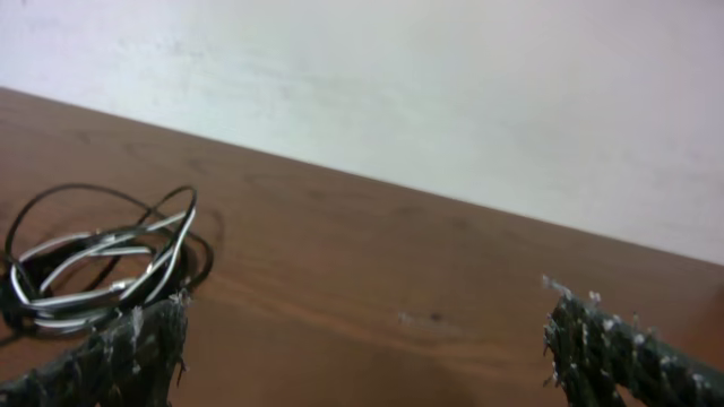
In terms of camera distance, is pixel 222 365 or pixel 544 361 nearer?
pixel 222 365

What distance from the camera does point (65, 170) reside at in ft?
1.59

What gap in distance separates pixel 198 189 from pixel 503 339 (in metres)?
0.42

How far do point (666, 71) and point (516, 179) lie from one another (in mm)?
238

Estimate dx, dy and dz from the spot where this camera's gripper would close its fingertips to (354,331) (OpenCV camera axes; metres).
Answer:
(-0.003, 0.085, 0.242)

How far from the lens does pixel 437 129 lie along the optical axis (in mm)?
585

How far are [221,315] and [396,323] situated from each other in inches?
6.38

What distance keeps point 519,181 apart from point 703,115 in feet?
0.83

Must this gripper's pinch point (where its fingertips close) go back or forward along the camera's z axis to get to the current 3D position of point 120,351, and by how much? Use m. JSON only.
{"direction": "back", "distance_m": 0.020}

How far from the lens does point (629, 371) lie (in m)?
0.07

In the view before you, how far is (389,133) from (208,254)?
1.119ft

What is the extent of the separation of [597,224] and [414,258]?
0.36 metres

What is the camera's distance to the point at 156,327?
0.286ft

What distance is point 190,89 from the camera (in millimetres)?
627

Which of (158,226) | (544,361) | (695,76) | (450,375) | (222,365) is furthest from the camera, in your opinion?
(695,76)

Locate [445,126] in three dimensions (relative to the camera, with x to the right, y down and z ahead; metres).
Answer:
(0.137, -0.119, 0.580)

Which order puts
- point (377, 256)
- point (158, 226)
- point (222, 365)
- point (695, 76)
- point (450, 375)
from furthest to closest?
point (695, 76) → point (377, 256) → point (158, 226) → point (450, 375) → point (222, 365)

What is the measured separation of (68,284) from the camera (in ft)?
1.07

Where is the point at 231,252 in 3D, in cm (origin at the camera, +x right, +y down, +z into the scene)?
(-13.9, 5.6, 40.1)

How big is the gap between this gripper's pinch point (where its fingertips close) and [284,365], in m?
0.23

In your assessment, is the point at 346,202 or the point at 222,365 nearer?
the point at 222,365

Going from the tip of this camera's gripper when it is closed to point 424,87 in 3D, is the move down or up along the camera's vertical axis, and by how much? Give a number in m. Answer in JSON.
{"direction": "up", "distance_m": 0.209}

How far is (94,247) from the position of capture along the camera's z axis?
352mm

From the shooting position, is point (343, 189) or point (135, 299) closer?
point (135, 299)

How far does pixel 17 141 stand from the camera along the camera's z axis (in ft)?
1.72

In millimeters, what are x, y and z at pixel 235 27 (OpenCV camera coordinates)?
(-191, -271, 568)

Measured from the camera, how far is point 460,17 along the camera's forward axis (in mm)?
511
